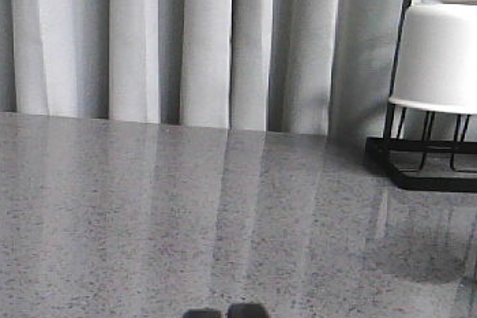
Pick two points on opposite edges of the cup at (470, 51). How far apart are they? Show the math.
True size ≈ 9.0 cm
Edges: (464, 114), (476, 5)
Size in pixels = sqrt((476 - 464)^2 + (114 - 5)^2) = 110 px
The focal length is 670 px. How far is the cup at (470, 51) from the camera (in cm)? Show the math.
Depth = focal length * true size / size in pixels = 670 * 9.0 / 110 = 54.8 cm
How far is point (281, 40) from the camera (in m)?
0.798
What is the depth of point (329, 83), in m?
0.802
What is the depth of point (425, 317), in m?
0.395
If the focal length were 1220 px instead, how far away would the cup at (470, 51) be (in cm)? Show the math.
Depth = focal length * true size / size in pixels = 1220 * 9.0 / 110 = 99.8 cm
